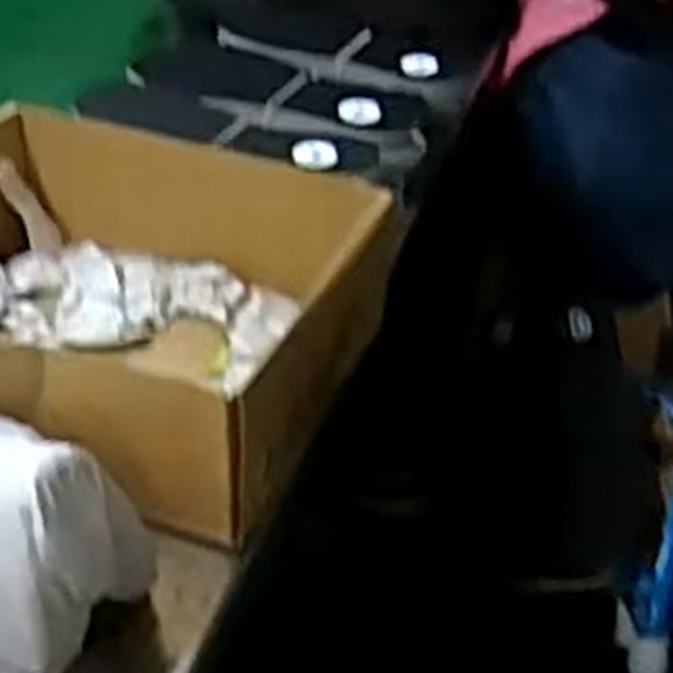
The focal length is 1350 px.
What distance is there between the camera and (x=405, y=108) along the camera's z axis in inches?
37.11

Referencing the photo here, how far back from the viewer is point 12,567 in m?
0.563

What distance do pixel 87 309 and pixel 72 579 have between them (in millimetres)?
265

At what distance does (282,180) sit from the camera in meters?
0.813

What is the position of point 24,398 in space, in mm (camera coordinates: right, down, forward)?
(-154, 30, 666)

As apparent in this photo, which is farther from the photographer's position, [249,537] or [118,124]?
[118,124]

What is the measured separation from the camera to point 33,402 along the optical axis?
66.6 cm

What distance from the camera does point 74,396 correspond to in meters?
0.667

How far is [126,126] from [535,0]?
1.507 feet

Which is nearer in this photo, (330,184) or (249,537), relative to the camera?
(249,537)

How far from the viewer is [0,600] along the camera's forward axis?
57.4 cm

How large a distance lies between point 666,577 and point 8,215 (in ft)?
1.803

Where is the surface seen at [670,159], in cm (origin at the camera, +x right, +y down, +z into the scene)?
(26.5, -14.1, 107.5)

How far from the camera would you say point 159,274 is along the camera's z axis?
0.842m

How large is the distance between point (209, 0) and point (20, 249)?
1.242 ft

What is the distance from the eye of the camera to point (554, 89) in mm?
1104

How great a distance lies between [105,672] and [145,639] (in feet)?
0.082

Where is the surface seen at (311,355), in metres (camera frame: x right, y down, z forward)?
(-0.013, 0.010, 0.714)

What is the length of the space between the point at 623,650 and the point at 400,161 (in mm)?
413

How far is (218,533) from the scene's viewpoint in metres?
0.681
